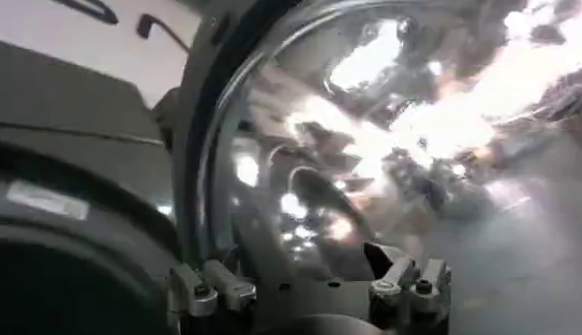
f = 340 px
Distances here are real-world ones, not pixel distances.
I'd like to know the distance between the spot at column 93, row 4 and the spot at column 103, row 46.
0.38 meters
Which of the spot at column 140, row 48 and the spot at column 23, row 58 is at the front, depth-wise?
the spot at column 23, row 58
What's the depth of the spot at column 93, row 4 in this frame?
2.16 meters
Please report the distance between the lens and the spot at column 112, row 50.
2.06 meters
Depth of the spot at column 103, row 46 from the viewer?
2.02 meters
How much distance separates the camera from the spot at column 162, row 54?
2.50 meters
